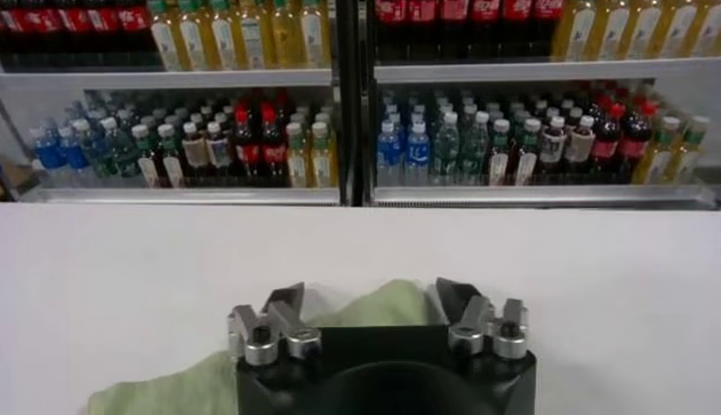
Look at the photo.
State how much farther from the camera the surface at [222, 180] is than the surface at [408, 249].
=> 858 mm
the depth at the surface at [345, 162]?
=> 994 mm
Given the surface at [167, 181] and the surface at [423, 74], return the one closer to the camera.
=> the surface at [423, 74]
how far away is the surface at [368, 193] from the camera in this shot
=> 1055 mm
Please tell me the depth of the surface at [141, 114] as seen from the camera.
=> 1142 mm
